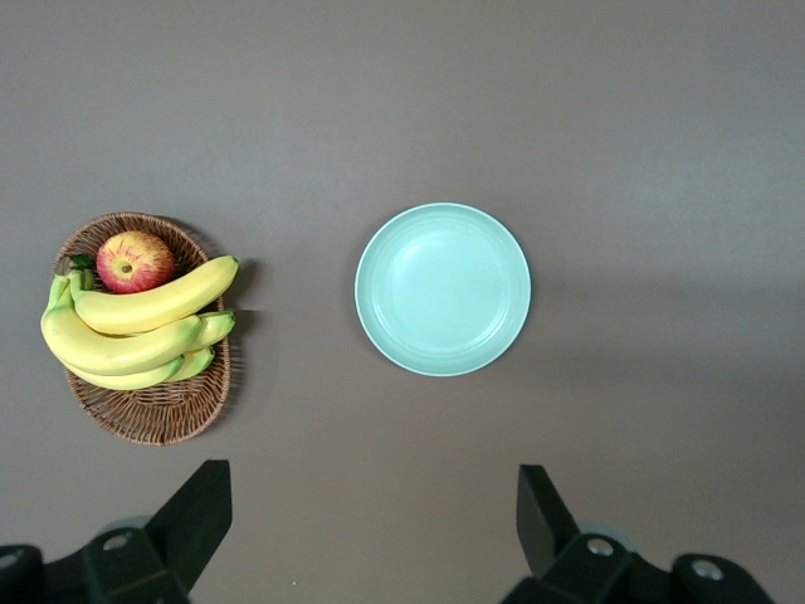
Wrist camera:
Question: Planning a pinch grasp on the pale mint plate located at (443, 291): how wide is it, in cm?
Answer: 20.1 centimetres

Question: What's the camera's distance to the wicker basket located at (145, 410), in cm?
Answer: 60.6 centimetres

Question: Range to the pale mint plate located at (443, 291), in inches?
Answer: 22.5 inches

